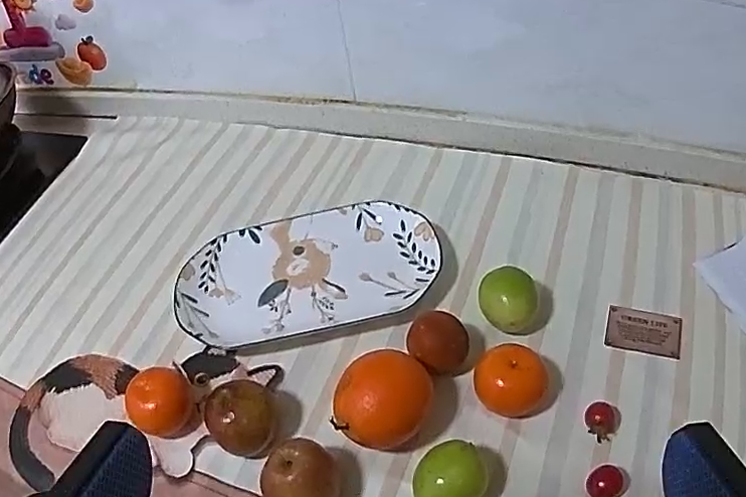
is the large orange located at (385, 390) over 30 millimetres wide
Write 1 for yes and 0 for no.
1
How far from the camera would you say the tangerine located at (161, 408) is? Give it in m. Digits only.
0.512
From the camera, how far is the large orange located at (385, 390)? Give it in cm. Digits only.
47.9
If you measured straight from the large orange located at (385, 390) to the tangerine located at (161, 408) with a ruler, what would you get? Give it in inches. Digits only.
8.1
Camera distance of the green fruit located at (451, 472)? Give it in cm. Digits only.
44.6
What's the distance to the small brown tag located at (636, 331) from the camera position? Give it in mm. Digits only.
569
